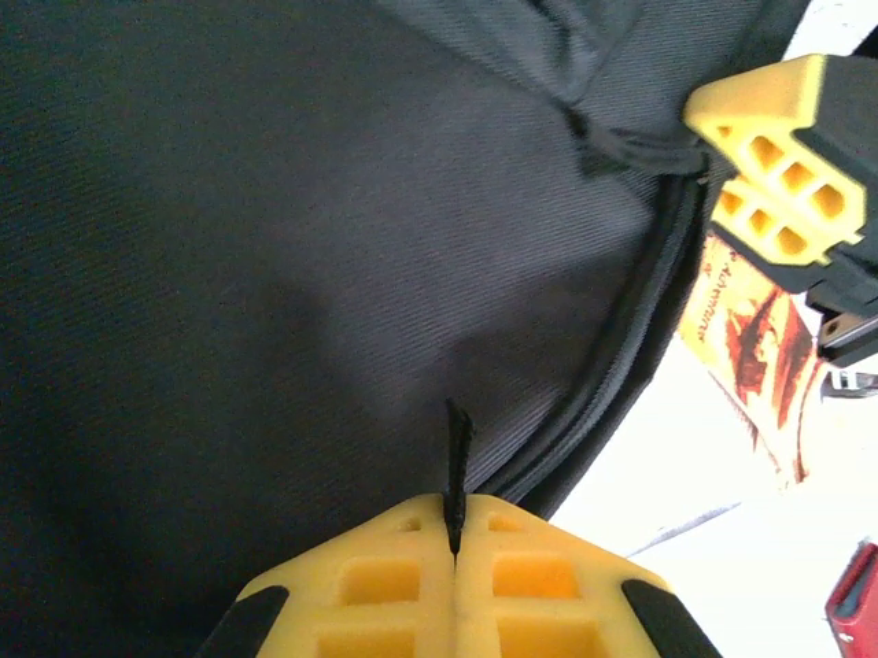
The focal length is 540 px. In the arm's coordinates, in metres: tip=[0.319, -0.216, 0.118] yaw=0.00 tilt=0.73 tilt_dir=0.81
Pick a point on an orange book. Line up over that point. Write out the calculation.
Orange book: at (748, 343)
Spot straight below the gripper: (294, 447)
Offset right in the image: about 0.234 m
Offset up in the image: about 0.034 m
Image right, in the arm's axes = (cos(yaw), sin(yaw)) = (cos(0.00), sin(0.00)) = (1.000, 0.000)
Image up, in the arm's axes = (-sin(yaw), cos(yaw)) = (0.000, 1.000)
Move = offset right * image right + offset up * image up = 0.234 * (1.000, 0.000) + 0.034 * (0.000, 1.000) = (0.234, 0.034) m
Goal = tip + move = (0.319, -0.216) + (0.234, 0.034) = (0.553, -0.182) m
Length of the move = sqrt(0.234^2 + 0.034^2) = 0.236 m
Already lined up (within 0.02 m)? 0.236 >= 0.02, so no
